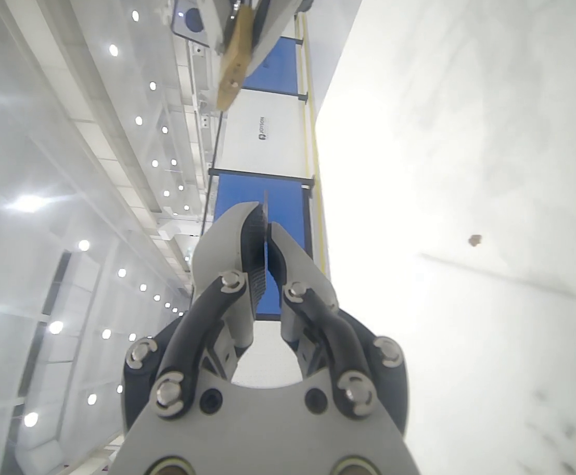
Q1. Which is further off, point (60, 34) or point (137, 187)?
A1. point (137, 187)

Q2. Tell me which of point (37, 338) and point (146, 460) sits nearer to the lens.
A2. point (146, 460)

Q3. How much farther away does point (110, 180) sit than point (495, 294)? (in m)
A3. roughly 4.34 m

Q4. Depth estimate for point (138, 236), please. (in m)
A4. roughly 5.43 m

